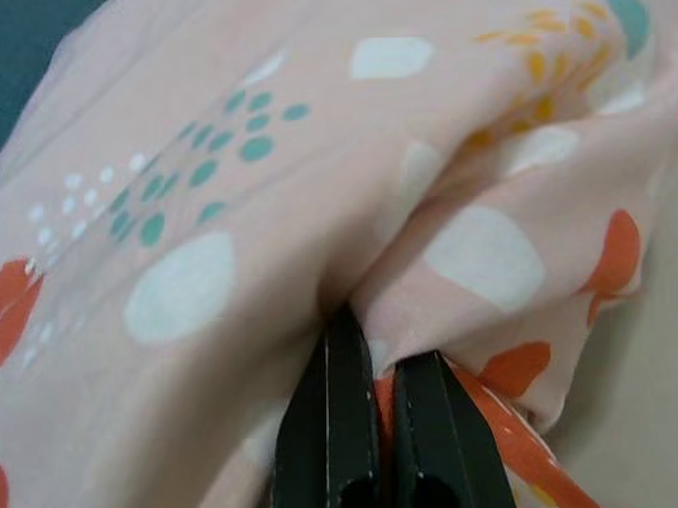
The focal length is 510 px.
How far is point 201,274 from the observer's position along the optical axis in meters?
0.08

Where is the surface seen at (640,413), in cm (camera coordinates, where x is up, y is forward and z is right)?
(-6.2, 19.9, 11.6)

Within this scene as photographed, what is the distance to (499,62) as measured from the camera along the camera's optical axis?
9.9 cm

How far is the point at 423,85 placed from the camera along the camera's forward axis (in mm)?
97

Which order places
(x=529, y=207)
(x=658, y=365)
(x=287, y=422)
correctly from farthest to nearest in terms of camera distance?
(x=658, y=365), (x=529, y=207), (x=287, y=422)

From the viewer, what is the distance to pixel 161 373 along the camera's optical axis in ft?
0.24

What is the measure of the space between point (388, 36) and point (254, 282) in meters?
0.07

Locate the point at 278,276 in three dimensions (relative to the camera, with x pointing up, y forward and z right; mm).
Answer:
(-3, 81, -10)

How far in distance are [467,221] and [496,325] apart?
0.02 meters

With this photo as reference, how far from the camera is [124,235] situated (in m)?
0.11

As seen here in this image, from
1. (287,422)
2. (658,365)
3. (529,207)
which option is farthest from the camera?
(658,365)

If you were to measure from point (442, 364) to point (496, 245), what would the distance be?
0.081ft

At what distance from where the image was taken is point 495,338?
0.305 ft

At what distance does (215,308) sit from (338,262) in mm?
22

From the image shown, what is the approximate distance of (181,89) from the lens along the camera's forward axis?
166 millimetres

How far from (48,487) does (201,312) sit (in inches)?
1.32

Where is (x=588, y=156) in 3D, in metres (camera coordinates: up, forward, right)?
(0.020, 0.105, 0.051)

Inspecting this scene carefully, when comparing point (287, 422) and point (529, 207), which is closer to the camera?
point (287, 422)

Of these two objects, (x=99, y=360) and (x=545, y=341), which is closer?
(x=99, y=360)

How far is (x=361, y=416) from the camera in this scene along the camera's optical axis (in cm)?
7.2

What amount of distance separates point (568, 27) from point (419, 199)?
0.06m

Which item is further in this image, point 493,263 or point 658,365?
point 658,365

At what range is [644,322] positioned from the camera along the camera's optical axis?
224 mm
